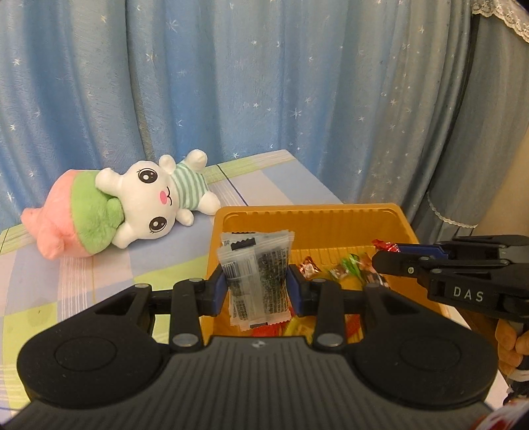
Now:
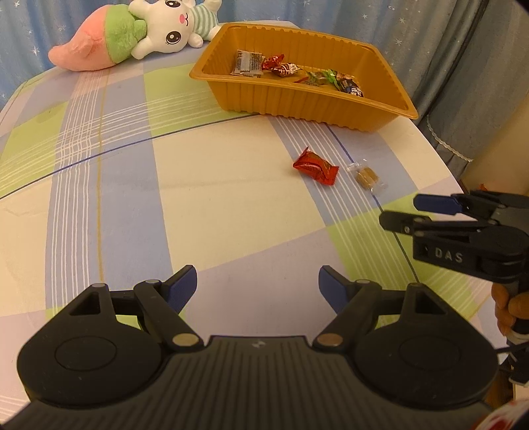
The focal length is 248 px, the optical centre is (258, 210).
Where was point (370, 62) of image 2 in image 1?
[394, 231]
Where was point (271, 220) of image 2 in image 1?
out of view
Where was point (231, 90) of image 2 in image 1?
hidden
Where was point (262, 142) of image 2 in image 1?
hidden
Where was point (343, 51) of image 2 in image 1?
[362, 221]
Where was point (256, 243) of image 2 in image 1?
out of view
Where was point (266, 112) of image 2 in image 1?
hidden
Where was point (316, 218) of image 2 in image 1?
out of view
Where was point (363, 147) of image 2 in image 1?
hidden
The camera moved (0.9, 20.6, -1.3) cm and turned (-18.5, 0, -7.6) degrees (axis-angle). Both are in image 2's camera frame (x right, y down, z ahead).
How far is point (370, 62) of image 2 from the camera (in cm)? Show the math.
Same point in image 1: (394, 231)
Lens distortion: too large to triangulate
Depth by eye ≈ 33.7 cm
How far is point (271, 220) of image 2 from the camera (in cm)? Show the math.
Same point in image 1: out of view, so can't triangulate
Depth by eye ≈ 23.3 cm
